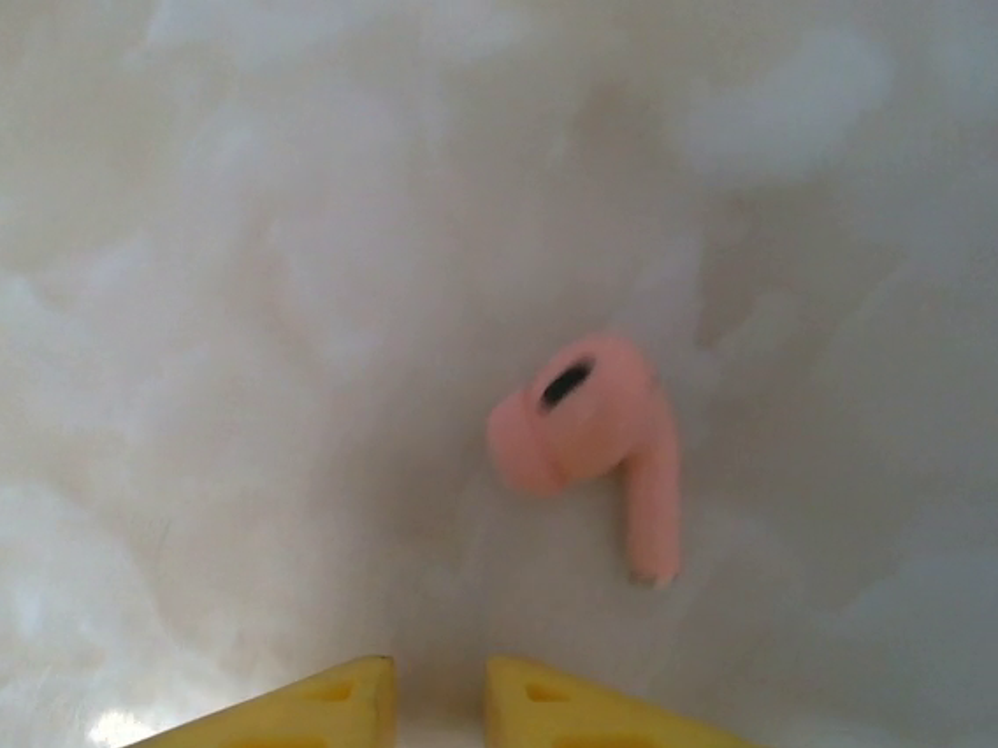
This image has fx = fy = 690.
What lateral offset separates the coral earbud from the gripper's fingertips? Tell me briefly.
Best guess: 0.7 in to the right.
Would you say the end effector should go up or down, in its camera view, to point directly at the coral earbud? Tell me briefly.
Looks like up.
From the tips of the fingers, how far forward along the approach axis is the coral earbud? Tell me briefly.
That'd be 0.3 in.
